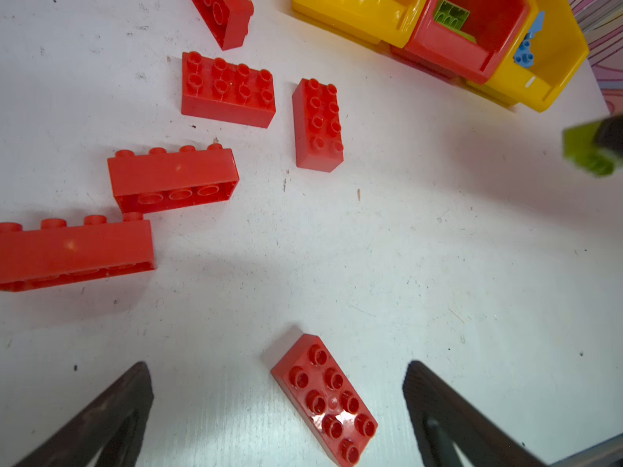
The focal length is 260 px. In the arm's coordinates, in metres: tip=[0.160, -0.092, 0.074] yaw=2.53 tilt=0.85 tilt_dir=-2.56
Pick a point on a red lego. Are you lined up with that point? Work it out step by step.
Red lego: at (307, 373)
Spot straight below the gripper: (229, 356)
Offset right in the image ~ 0.041 m
Offset up in the image ~ -0.008 m
Image right, in the arm's axes = (cos(yaw), sin(yaw)) = (cos(2.53), sin(2.53)) = (-0.819, 0.574)
Image up, in the arm's axes = (-sin(yaw), cos(yaw)) = (-0.574, -0.819)
Move = offset right * image right + offset up * image up = 0.041 * (-0.819, 0.574) + (-0.008) * (-0.574, -0.819) = (-0.029, 0.030) m
Goal = tip + move = (0.160, -0.092) + (-0.029, 0.030) = (0.131, -0.062) m
Distance to move = sqrt((-0.029)**2 + 0.030**2) = 0.042 m
Lined up (within 0.02 m)? 0.042 >= 0.02, so no
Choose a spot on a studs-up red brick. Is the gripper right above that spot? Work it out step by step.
Studs-up red brick: at (318, 129)
Spot straight below the gripper: (229, 356)
Offset right in the image ~ 0.053 m
Offset up in the image ~ 0.144 m
Image right, in the arm's axes = (cos(yaw), sin(yaw)) = (cos(2.53), sin(2.53)) = (-0.819, 0.574)
Image up, in the arm's axes = (-sin(yaw), cos(yaw)) = (-0.574, -0.819)
Move = offset right * image right + offset up * image up = 0.053 * (-0.819, 0.574) + 0.144 * (-0.574, -0.819) = (-0.126, -0.088) m
Goal = tip + move = (0.160, -0.092) + (-0.126, -0.088) = (0.034, -0.180) m
Distance to move = sqrt((-0.126)**2 + (-0.088)**2) = 0.154 m
Lined up (within 0.02 m)? 0.154 >= 0.02, so no
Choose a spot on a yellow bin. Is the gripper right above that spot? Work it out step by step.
Yellow bin: at (375, 20)
Spot straight below the gripper: (229, 356)
Offset right in the image ~ 0.111 m
Offset up in the image ~ 0.262 m
Image right, in the arm's axes = (cos(yaw), sin(yaw)) = (cos(2.53), sin(2.53)) = (-0.819, 0.574)
Image up, in the arm's axes = (-sin(yaw), cos(yaw)) = (-0.574, -0.819)
Move = offset right * image right + offset up * image up = 0.111 * (-0.819, 0.574) + 0.262 * (-0.574, -0.819) = (-0.241, -0.151) m
Goal = tip + move = (0.160, -0.092) + (-0.241, -0.151) = (-0.081, -0.243) m
Distance to move = sqrt((-0.241)**2 + (-0.151)**2) = 0.284 m
Lined up (within 0.02 m)? 0.284 >= 0.02, so no
